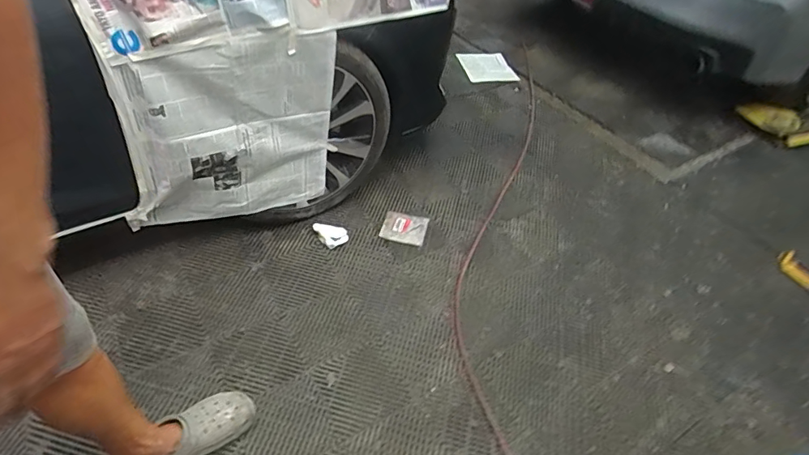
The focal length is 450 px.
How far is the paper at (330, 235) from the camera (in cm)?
152.1
